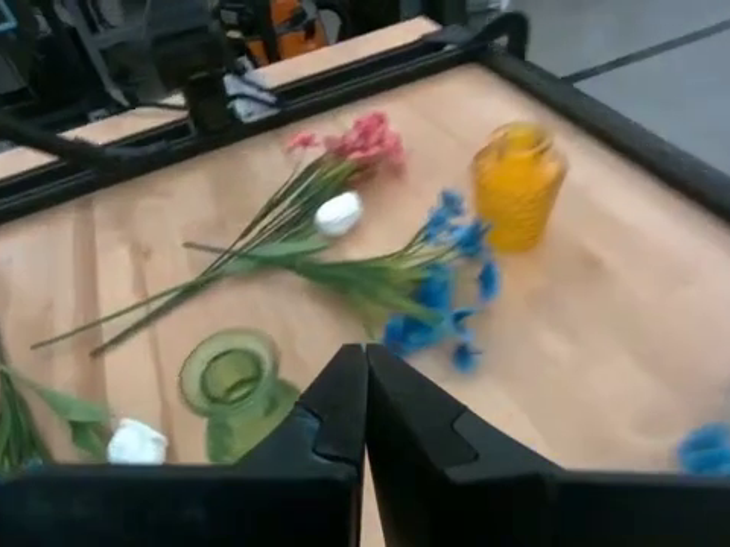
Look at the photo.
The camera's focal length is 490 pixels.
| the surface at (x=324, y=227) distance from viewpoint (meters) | 0.470 |
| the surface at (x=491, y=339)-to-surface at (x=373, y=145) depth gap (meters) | 0.119 |
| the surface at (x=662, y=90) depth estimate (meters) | 2.141 |
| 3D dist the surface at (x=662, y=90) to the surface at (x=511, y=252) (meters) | 2.144 |
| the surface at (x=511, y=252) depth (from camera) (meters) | 0.450 |
